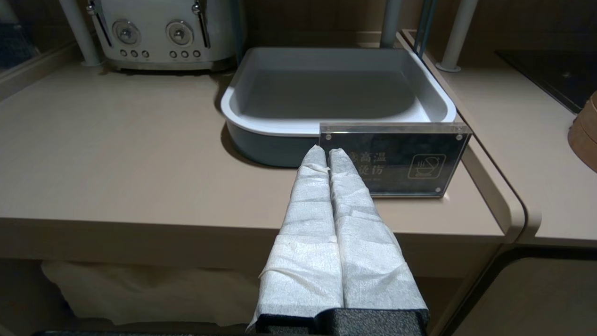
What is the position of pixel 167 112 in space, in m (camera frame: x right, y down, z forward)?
(-0.215, -0.090, 0.500)

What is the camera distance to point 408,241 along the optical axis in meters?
0.318

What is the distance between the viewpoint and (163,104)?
20.55 inches

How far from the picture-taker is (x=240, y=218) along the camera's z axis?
0.328 m

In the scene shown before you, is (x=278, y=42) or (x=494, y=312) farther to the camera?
(x=278, y=42)

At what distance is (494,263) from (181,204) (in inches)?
14.03

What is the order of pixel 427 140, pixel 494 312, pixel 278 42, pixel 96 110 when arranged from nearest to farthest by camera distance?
pixel 427 140
pixel 494 312
pixel 96 110
pixel 278 42

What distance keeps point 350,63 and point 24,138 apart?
0.558 metres

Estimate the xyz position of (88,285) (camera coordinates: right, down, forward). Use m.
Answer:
(-0.309, 0.174, 0.444)

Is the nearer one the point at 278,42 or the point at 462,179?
the point at 462,179

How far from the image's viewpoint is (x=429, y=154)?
314 millimetres

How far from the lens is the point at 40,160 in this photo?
40.4 centimetres

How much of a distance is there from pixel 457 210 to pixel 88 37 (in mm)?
752

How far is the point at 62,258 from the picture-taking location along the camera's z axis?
14.60 inches

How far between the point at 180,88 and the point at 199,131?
0.160 metres

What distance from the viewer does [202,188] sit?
14.33 inches

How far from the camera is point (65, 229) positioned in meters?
0.337
